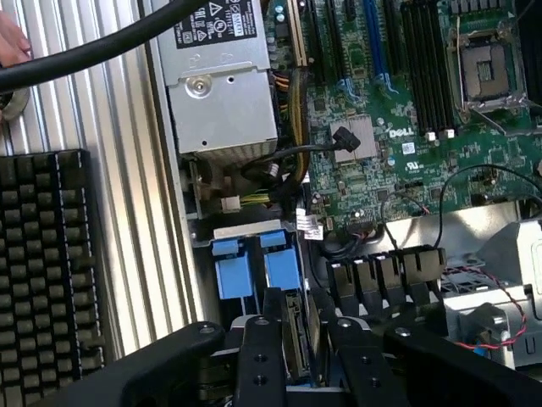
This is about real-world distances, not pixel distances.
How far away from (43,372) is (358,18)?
50.3cm

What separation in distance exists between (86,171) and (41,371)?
0.22 m

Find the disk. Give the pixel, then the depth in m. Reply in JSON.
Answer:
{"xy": [296, 338], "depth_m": 0.230}

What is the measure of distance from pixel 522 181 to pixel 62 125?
0.52 m

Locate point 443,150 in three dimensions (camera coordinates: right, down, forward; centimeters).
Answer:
(18.9, -6.2, 36.3)

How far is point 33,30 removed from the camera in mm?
369

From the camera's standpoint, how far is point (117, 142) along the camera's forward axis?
37.5cm

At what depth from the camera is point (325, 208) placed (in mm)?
363

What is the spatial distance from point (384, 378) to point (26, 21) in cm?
48.6

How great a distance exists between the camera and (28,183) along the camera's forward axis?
0.34 m

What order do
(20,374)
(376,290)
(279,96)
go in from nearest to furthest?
(376,290), (279,96), (20,374)

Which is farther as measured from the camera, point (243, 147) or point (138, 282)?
point (138, 282)

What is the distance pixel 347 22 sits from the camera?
13.96 inches

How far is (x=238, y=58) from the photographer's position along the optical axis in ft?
0.68

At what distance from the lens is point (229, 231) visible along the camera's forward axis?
0.727 feet

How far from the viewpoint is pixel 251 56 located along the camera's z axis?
206 mm

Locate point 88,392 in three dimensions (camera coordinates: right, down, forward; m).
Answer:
(-0.040, 0.041, 0.073)

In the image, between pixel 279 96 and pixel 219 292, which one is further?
pixel 279 96
